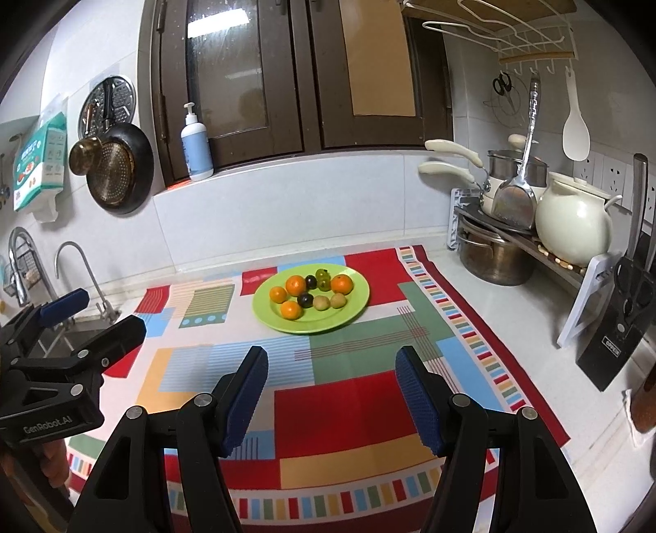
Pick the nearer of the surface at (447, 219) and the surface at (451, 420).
surface at (451, 420)
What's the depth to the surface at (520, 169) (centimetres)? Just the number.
34
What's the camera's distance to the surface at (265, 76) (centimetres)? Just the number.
42
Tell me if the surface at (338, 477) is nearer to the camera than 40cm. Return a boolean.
true
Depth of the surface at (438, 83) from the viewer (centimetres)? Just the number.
46
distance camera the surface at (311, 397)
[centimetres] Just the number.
30
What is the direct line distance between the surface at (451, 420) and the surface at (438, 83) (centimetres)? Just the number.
72
